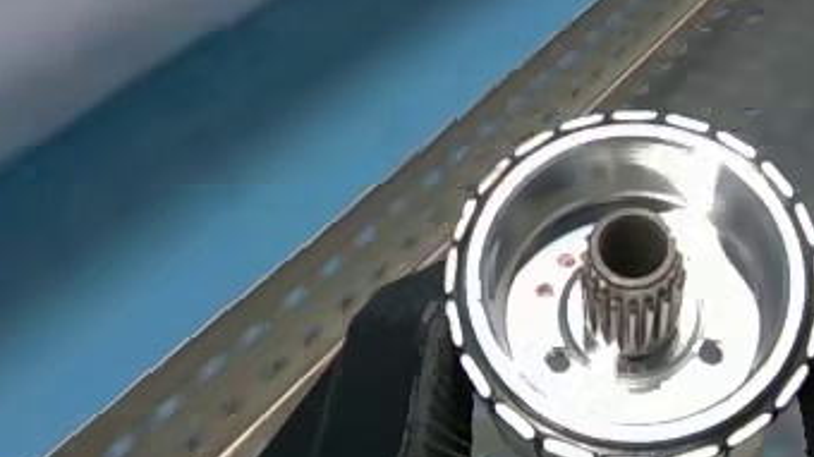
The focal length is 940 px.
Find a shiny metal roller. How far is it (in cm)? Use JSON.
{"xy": [635, 331], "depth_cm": 8.5}
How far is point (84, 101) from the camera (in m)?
0.49
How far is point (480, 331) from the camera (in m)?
0.08
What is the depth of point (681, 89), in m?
0.39
